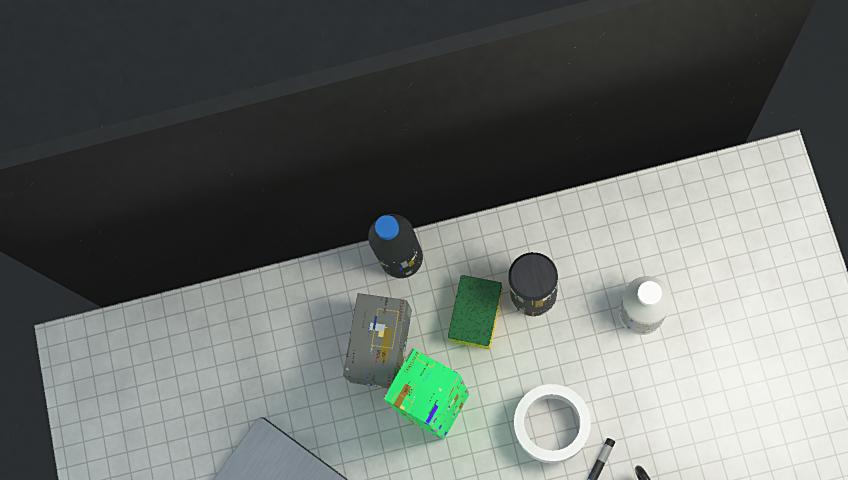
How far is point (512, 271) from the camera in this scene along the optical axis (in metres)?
1.65

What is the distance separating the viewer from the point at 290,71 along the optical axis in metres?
2.62

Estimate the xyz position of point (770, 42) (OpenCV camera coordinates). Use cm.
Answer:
(48.0, -27.4, 171.2)

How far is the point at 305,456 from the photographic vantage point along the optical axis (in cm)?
172.3

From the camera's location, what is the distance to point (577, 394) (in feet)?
5.49

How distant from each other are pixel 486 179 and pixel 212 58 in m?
0.89

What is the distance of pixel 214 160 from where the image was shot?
1644 mm

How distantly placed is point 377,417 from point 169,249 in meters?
0.47

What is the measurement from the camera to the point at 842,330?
1708 mm

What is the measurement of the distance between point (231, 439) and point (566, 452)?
47.3 centimetres

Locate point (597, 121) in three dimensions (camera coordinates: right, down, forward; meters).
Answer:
(0.261, -0.178, 1.862)

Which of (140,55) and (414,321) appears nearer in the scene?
(414,321)

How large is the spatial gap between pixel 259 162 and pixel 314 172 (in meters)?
0.11

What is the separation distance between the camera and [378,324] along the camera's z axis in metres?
1.70

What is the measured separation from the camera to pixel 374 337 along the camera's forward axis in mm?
1691

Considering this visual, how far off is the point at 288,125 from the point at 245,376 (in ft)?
1.30

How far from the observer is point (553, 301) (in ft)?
5.64

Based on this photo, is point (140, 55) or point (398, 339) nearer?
point (398, 339)

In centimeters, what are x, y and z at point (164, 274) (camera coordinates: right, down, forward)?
(-44.0, 5.8, 209.5)

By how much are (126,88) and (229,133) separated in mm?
1165
